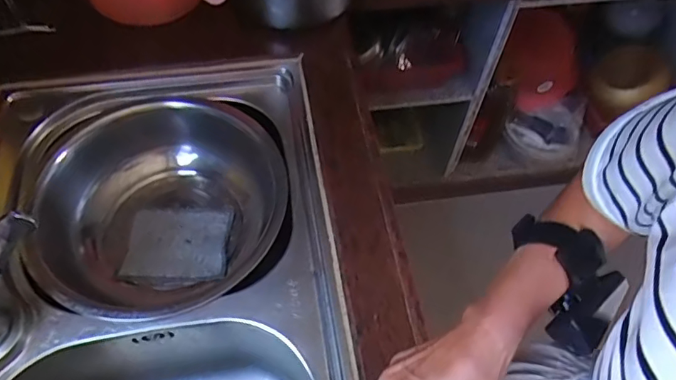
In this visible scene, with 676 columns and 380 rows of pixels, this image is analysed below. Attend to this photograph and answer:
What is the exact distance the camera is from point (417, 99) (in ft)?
3.99

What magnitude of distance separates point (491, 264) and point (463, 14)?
3.170ft

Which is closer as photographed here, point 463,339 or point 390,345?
point 463,339

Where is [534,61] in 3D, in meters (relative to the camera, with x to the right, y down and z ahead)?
(0.564, -0.369, 1.421)

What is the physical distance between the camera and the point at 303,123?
0.68 meters

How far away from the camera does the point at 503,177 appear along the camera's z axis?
5.179ft

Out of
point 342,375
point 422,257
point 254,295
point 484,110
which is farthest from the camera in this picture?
point 422,257

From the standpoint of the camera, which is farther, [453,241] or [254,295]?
[453,241]

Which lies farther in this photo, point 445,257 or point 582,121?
point 445,257

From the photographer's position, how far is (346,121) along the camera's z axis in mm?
662

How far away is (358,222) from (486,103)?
0.98 metres

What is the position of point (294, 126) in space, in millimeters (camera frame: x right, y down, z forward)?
(-60, -88, 684)

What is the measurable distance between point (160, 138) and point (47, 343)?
0.30 meters

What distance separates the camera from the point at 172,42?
0.96 metres

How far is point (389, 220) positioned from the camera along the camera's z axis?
58.4 cm

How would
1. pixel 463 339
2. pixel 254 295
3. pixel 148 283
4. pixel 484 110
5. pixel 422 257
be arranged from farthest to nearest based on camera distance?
pixel 422 257, pixel 484 110, pixel 148 283, pixel 254 295, pixel 463 339

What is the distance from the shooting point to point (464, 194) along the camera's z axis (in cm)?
159.4

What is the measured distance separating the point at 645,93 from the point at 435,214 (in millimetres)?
730

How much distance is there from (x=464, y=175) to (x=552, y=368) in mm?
1154

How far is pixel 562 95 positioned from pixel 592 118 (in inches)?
4.58

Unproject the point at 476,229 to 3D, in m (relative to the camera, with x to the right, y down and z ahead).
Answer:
(0.469, 0.135, 1.675)

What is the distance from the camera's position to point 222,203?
742mm

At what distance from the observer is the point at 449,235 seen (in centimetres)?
167.6
